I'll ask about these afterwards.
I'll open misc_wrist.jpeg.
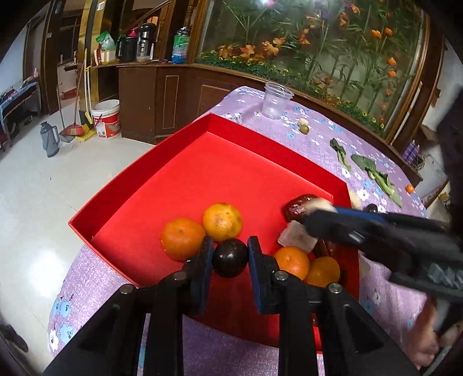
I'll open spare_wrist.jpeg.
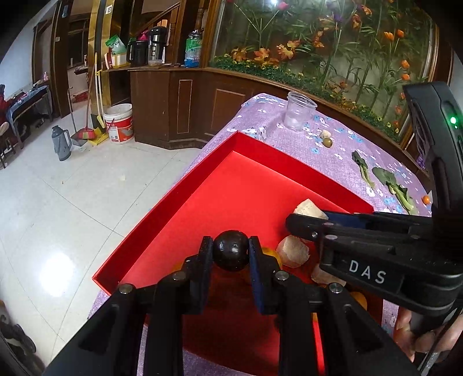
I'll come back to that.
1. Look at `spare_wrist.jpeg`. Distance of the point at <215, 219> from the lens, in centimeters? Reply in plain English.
17.2 cm from the camera.
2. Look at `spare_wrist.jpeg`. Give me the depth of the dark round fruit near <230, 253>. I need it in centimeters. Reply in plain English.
11.1 cm or so.
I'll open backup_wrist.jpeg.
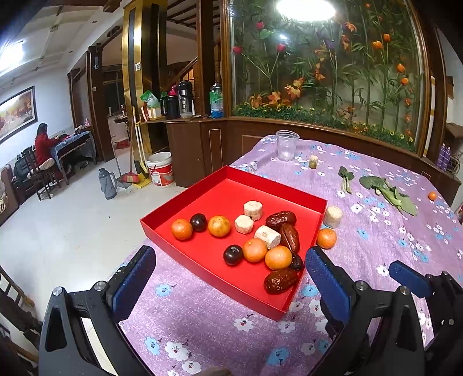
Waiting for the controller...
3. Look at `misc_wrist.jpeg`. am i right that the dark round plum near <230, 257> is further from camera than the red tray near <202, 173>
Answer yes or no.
no
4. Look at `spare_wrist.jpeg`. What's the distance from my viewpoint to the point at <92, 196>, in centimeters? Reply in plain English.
101.8 cm.
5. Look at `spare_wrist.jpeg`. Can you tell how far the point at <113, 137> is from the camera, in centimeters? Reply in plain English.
The depth is 142.7 cm.
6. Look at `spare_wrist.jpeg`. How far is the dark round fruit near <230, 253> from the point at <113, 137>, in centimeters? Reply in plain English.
About 186.2 cm apart.
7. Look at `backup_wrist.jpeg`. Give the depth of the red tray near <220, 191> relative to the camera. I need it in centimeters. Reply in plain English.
Roughly 37.5 cm from the viewpoint.
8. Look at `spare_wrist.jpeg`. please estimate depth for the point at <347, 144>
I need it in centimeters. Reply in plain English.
It's about 44.6 cm away.
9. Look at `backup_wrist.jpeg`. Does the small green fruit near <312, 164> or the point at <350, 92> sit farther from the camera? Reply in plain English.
Looks like the point at <350, 92>.
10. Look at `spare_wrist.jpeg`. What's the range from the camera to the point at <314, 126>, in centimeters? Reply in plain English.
Depth: 46.3 cm.
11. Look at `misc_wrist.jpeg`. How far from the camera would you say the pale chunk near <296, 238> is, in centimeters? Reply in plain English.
About 14.8 cm from the camera.
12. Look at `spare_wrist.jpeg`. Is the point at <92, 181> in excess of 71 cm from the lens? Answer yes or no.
yes
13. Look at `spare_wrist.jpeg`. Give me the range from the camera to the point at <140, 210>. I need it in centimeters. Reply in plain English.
I'd say 104.3 cm.
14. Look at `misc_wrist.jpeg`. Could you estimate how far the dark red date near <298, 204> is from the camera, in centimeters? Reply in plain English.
Approximately 18.2 cm.
